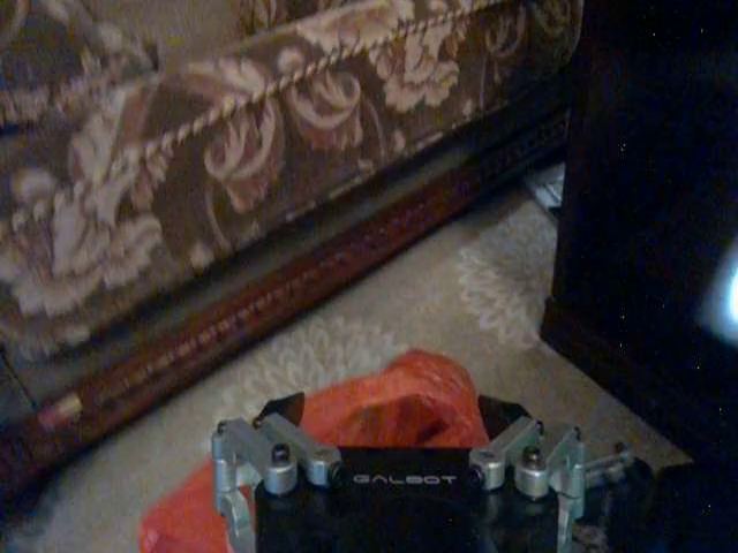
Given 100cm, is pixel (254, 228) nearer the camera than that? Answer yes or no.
yes
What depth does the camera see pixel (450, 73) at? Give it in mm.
Depth: 764mm.
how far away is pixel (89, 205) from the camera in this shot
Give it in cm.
51.4cm or so.
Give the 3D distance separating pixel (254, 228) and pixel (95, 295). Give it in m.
Somewhere around 0.237m.
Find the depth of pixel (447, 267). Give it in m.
I'd say 0.974m.
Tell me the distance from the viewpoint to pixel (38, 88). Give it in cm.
It's 54.2cm away.
